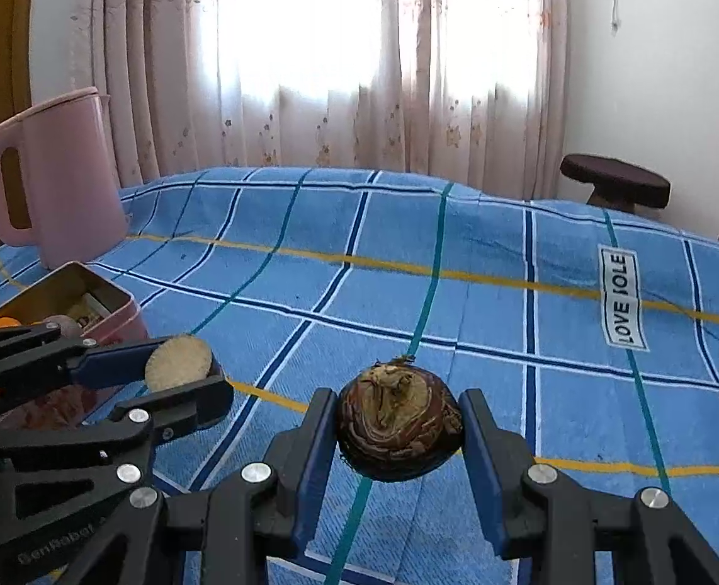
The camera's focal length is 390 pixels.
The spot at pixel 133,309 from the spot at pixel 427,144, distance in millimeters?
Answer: 1456 millimeters
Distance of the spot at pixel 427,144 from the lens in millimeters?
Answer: 1476 millimeters
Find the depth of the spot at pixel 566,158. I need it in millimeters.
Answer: 1677 millimeters
